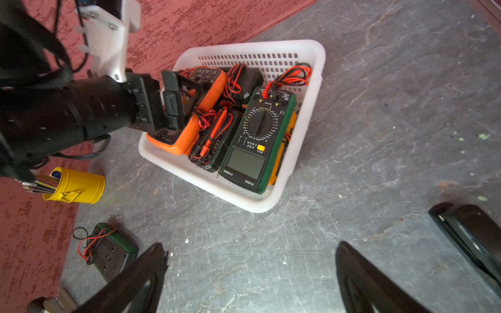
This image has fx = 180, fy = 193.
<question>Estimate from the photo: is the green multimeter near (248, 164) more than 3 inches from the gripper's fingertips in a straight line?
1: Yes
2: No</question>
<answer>1: Yes</answer>
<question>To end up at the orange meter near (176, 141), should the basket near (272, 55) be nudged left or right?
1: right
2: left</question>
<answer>2: left</answer>
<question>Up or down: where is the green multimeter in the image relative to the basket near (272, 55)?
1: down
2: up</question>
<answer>1: down</answer>
